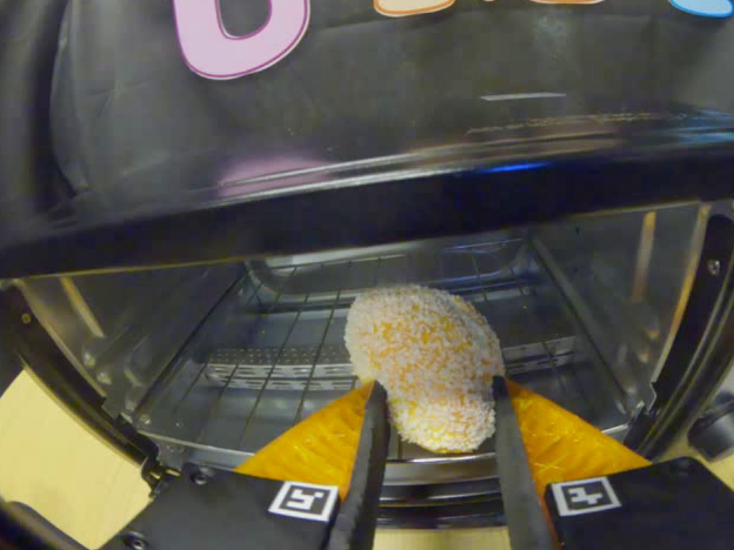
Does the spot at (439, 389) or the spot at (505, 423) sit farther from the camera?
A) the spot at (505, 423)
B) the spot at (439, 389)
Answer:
B
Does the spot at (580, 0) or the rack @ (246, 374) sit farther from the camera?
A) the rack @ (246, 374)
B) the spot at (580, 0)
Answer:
B
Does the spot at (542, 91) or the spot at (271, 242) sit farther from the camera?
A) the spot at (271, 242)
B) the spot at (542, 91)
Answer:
B
